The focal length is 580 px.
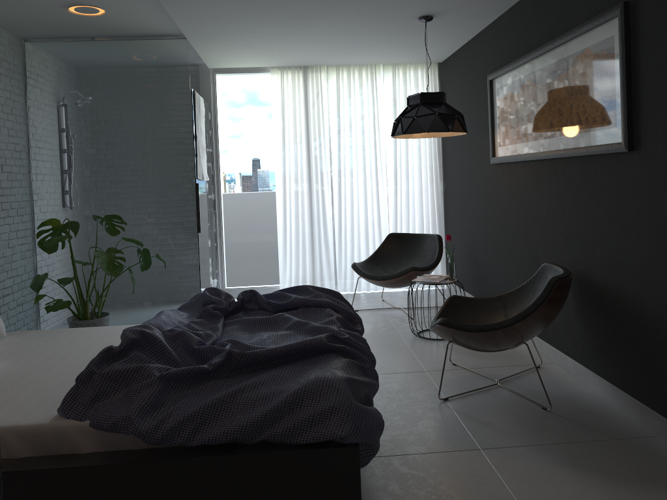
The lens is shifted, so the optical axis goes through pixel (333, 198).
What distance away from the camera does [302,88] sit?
6261 mm

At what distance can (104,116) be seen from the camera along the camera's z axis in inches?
196

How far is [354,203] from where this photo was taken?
20.7ft

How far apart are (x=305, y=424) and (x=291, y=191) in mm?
4366

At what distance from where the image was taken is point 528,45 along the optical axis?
13.0 feet

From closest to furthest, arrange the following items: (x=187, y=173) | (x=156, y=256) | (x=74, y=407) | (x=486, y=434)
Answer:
(x=74, y=407), (x=486, y=434), (x=156, y=256), (x=187, y=173)

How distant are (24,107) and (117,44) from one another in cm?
95

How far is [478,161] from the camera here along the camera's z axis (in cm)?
514

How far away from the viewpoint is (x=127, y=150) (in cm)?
501

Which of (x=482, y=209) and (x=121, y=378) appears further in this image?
(x=482, y=209)

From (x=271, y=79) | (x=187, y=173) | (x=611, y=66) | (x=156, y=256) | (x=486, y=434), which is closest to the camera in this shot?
(x=486, y=434)

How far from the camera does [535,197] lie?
3958 millimetres

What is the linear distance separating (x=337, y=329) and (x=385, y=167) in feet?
12.7

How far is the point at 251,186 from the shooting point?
20.8 ft

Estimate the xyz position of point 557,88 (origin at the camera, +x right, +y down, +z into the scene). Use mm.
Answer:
(1383, -681, 3546)

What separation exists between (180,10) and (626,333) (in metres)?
3.43

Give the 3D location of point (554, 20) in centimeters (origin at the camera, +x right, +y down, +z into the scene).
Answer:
(137, -111, 357)

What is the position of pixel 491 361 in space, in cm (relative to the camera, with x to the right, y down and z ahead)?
(105, 109, 384)

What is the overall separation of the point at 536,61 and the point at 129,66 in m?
3.33

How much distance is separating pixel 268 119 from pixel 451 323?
150 inches

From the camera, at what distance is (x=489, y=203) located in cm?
489

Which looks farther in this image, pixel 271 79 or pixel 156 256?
pixel 271 79

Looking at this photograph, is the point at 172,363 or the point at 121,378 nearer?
the point at 121,378
